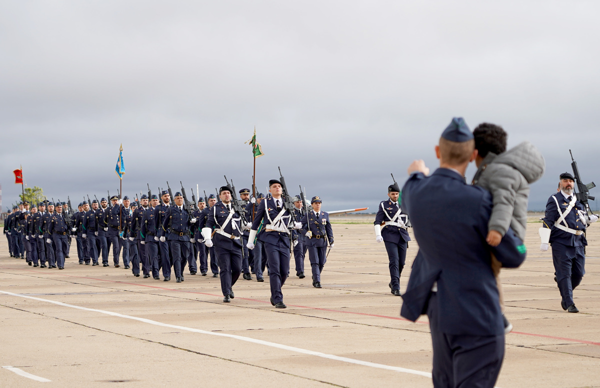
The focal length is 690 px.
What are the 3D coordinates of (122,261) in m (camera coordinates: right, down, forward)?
(-7.29, 2.76, 28.28)

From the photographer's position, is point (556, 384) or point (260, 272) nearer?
point (556, 384)

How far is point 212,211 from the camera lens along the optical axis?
13.0 meters

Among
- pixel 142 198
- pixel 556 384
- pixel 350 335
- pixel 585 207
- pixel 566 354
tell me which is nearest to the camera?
pixel 556 384

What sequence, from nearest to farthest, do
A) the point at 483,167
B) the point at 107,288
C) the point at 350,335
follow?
1. the point at 483,167
2. the point at 350,335
3. the point at 107,288

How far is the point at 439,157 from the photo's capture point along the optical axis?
3.66 m

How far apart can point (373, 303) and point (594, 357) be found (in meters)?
5.19

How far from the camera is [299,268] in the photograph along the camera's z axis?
17797mm

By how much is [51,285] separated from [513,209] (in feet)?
48.7

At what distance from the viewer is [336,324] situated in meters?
9.30

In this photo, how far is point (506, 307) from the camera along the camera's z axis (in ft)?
35.9

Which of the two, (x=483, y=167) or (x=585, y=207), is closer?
(x=483, y=167)

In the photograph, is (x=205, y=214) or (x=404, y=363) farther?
(x=205, y=214)

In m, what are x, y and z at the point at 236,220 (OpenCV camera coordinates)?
(-1.17, 0.48, 12.71)

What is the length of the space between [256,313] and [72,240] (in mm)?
45068

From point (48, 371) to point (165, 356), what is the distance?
3.87 ft

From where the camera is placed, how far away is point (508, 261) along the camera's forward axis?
3369 mm

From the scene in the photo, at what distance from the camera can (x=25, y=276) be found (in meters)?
19.6

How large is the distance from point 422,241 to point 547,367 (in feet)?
11.6

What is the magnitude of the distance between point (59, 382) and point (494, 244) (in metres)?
4.33

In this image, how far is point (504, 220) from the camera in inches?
130

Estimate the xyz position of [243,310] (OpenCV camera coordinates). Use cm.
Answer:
(-92, 188, 1113)

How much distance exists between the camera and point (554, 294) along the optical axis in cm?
1248
